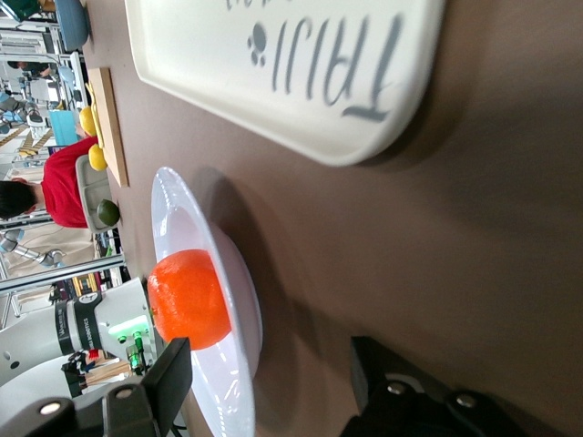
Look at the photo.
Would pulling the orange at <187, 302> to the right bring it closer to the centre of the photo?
Yes.

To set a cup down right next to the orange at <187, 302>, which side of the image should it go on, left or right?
Left.

